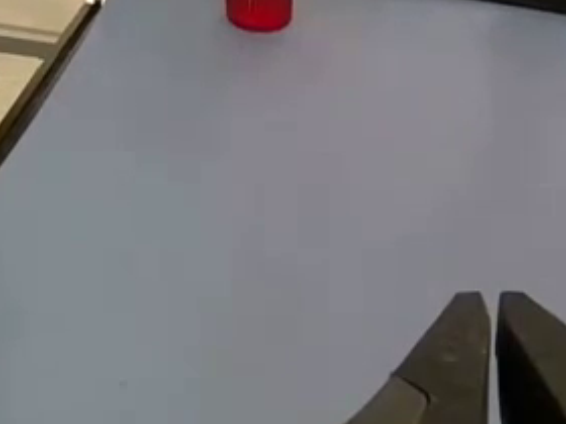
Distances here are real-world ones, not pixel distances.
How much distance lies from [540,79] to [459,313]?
1.547ft

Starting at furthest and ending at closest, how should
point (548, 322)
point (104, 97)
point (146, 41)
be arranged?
point (146, 41) → point (104, 97) → point (548, 322)

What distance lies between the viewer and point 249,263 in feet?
1.24

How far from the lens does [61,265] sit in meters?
0.37

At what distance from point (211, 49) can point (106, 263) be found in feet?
0.67

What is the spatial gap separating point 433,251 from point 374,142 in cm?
10.0

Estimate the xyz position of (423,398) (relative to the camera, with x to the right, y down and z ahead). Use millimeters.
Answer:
(15, 20, 68)

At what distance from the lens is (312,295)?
36.3cm

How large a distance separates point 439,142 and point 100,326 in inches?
9.69

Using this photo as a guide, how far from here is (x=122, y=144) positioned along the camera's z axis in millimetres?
439

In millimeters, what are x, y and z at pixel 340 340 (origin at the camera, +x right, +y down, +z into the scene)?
(30, 67, 344)

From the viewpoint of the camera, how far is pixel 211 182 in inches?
16.47

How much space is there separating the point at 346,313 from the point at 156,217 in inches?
4.88

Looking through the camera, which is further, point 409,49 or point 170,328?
point 409,49

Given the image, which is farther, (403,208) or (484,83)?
(484,83)

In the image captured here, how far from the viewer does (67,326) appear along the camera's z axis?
34.9 centimetres

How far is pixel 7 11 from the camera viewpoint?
2.04 m

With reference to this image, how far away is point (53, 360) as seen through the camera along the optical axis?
33.6cm

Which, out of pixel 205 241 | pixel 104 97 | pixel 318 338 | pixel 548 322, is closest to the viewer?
pixel 548 322

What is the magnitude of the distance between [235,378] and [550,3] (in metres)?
0.46

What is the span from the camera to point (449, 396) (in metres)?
0.07

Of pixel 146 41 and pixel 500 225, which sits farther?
pixel 146 41

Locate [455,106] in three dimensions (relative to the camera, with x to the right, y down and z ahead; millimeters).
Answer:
(129, -80, 481)
